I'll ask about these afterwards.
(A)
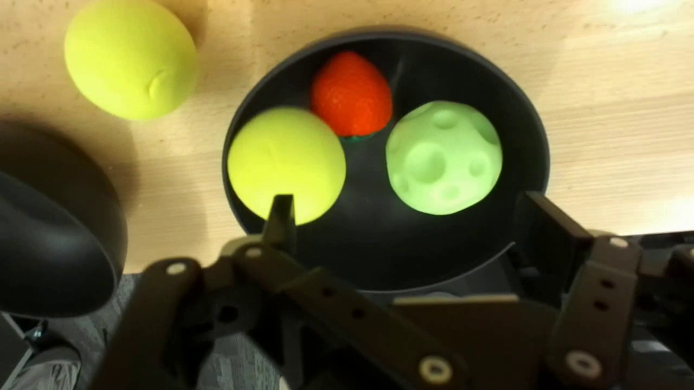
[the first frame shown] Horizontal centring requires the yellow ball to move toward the right.
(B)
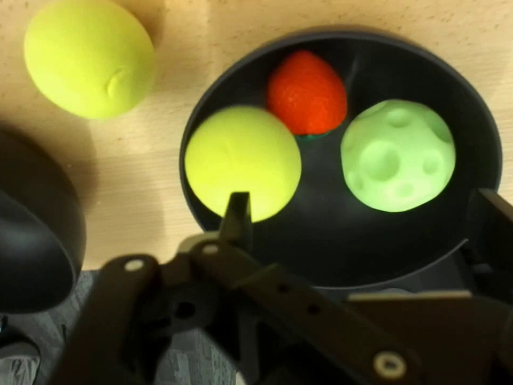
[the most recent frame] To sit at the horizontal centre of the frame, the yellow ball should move right.
